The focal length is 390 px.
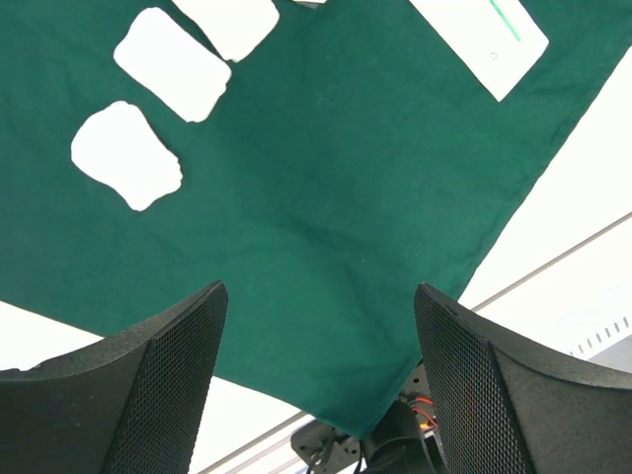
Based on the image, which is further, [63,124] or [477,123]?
[477,123]

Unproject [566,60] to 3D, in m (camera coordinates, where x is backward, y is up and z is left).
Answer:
(-0.314, 0.148, -0.201)

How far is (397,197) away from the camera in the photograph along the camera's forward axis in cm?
33.7

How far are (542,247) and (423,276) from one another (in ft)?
0.403

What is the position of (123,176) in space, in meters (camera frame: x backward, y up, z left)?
(-0.304, 0.051, 0.158)

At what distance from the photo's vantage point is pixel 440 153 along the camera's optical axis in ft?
1.077

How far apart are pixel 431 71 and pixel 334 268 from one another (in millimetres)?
183

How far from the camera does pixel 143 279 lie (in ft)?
1.098

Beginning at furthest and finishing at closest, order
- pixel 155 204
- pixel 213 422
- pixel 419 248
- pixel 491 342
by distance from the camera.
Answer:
pixel 213 422 > pixel 419 248 > pixel 155 204 > pixel 491 342

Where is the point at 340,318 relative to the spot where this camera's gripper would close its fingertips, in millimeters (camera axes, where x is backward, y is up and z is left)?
(-221, -55, -18)

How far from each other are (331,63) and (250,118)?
0.076 metres

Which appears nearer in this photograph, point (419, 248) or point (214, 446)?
point (419, 248)

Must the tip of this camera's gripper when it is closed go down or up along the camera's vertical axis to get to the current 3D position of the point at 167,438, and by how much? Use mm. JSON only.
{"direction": "down", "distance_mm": 28}

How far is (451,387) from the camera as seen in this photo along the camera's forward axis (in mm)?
106

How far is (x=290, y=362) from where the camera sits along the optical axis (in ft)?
1.245

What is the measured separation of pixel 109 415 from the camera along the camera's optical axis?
67mm

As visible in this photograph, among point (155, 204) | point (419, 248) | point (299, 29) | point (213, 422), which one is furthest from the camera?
point (213, 422)

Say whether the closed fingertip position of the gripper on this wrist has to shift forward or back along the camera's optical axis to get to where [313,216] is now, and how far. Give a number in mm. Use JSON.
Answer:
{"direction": "forward", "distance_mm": 185}

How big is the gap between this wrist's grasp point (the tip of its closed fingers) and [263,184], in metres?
0.190

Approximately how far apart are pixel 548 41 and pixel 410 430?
1.148ft

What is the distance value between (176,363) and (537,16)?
1.170 feet

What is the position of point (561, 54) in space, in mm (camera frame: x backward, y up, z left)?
(-312, 152, -196)

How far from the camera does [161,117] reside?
0.293 metres

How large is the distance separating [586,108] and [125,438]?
15.75 inches

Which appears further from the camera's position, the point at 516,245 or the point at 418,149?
the point at 516,245

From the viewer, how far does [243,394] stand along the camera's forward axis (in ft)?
1.270

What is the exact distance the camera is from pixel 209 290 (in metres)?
0.132
